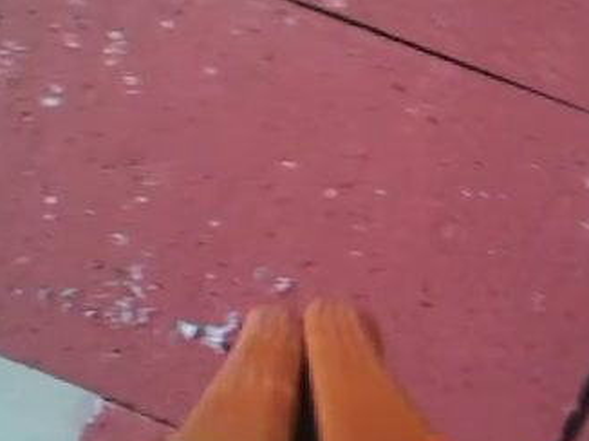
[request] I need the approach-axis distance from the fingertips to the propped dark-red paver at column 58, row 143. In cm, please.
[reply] 12.7 cm
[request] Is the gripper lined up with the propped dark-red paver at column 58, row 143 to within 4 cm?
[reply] no
